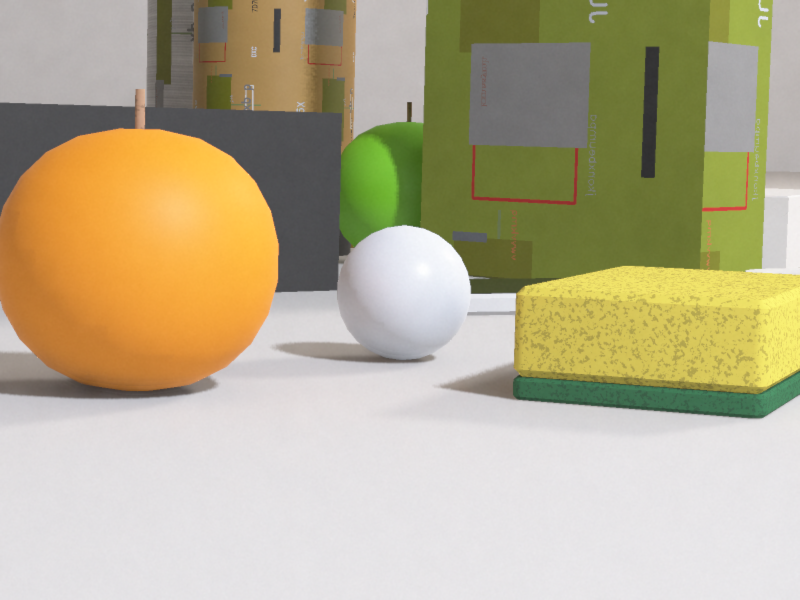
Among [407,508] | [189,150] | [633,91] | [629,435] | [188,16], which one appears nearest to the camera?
[407,508]

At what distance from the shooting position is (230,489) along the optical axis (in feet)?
1.179

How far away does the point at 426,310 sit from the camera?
55.1 cm

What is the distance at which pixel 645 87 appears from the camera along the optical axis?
84.3 cm

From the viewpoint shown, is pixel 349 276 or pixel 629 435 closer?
pixel 629 435

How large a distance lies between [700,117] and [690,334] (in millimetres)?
372

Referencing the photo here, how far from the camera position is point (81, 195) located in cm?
45.9

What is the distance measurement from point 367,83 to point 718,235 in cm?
311.1

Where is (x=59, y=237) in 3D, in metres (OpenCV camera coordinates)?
(-0.082, -0.015, 0.458)

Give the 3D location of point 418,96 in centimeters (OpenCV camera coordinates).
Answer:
(3.8, -42.1, 396.0)

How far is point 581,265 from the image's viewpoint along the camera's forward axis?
0.869m

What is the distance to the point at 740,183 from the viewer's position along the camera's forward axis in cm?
85.5

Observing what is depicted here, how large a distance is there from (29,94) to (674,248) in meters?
2.989

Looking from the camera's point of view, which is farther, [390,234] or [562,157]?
[562,157]

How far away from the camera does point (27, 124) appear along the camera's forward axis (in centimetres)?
72.6

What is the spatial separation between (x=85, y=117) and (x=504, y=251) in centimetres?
23.6

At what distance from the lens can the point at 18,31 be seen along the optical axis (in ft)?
12.030
